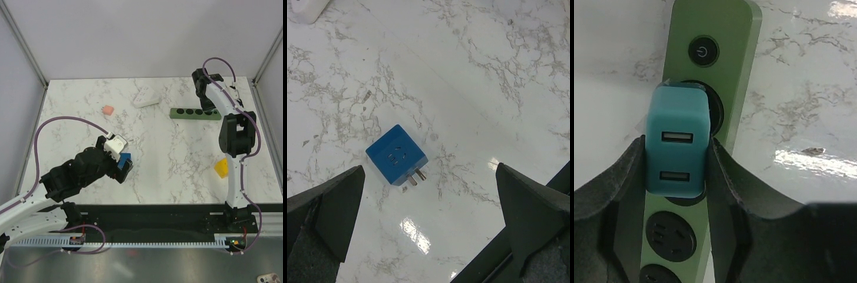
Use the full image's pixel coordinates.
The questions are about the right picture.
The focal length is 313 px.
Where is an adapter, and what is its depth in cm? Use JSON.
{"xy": [678, 148], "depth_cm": 12.7}
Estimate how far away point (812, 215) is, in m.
0.035
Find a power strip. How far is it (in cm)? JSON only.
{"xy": [733, 45], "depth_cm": 15.8}
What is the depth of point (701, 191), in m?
0.134
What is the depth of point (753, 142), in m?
0.209
